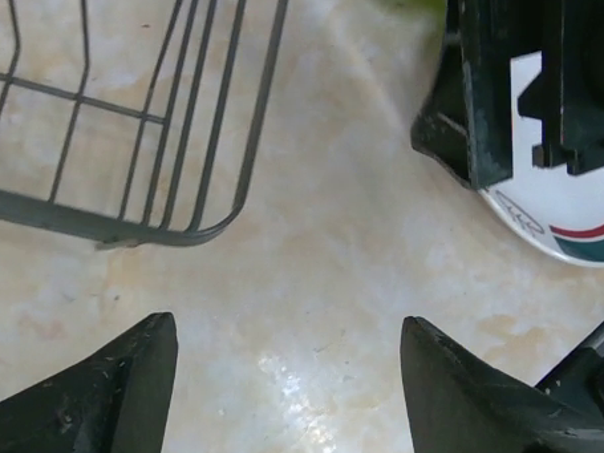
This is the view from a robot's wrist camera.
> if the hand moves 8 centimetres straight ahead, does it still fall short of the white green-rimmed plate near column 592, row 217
Yes
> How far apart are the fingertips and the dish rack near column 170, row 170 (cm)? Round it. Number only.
17
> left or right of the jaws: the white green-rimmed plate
right
